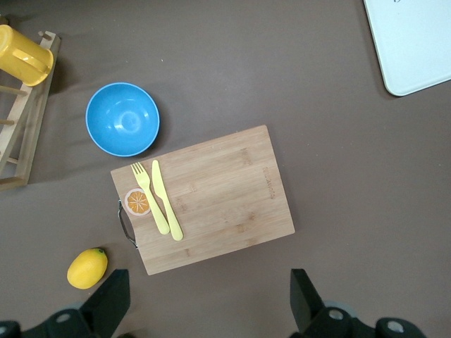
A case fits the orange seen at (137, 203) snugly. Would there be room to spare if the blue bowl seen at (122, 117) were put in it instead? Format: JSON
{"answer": "no"}
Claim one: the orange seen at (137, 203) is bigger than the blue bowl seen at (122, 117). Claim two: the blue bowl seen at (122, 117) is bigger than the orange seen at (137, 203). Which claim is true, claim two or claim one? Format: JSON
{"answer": "claim two"}
